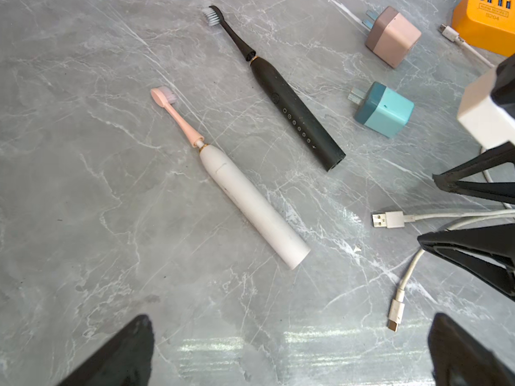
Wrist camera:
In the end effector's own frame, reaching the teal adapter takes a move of 87 mm right, 14 mm up and 202 mm forward.
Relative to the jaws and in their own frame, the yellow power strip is 228 mm right, 81 mm up and 289 mm forward.
